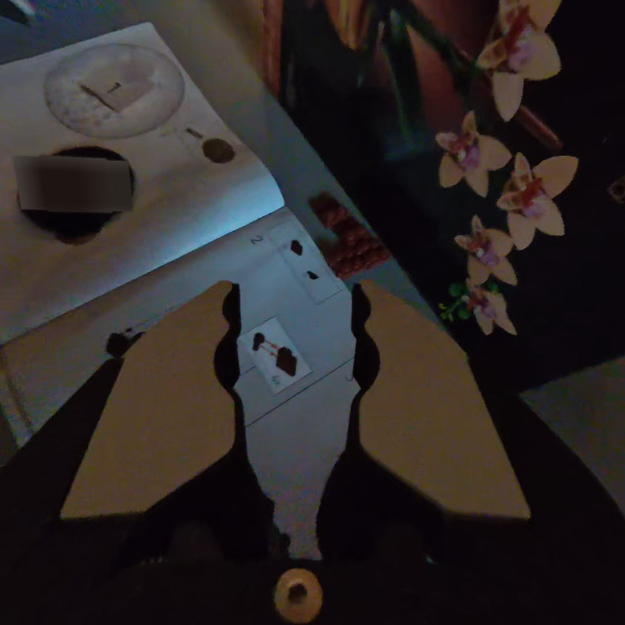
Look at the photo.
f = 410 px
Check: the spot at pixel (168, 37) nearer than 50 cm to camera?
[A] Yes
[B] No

A

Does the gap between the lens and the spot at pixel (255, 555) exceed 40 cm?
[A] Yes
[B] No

B

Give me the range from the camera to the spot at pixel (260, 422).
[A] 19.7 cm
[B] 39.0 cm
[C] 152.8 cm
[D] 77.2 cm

A

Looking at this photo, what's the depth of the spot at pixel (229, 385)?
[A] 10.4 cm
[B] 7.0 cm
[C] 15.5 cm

A

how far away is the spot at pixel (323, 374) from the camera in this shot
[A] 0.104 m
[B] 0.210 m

B

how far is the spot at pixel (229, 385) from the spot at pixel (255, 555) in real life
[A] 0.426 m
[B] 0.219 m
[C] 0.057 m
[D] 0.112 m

D

